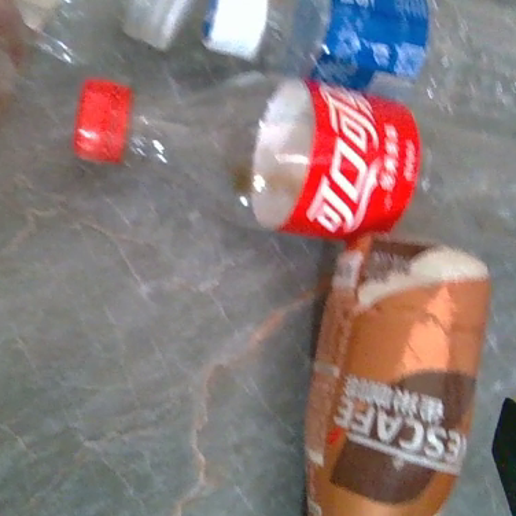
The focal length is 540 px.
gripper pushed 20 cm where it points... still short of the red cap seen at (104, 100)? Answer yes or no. no
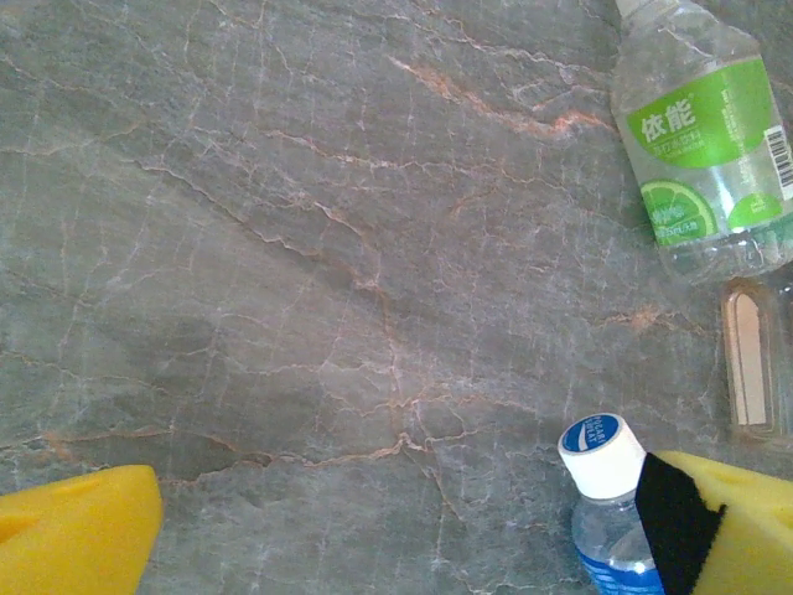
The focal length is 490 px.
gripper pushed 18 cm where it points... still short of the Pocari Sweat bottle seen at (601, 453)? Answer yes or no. no
